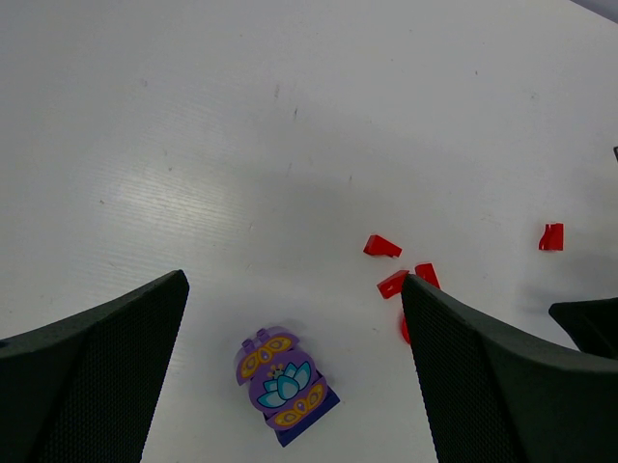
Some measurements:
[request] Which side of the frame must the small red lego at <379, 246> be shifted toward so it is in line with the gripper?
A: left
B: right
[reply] A
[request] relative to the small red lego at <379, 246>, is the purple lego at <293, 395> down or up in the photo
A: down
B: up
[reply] A
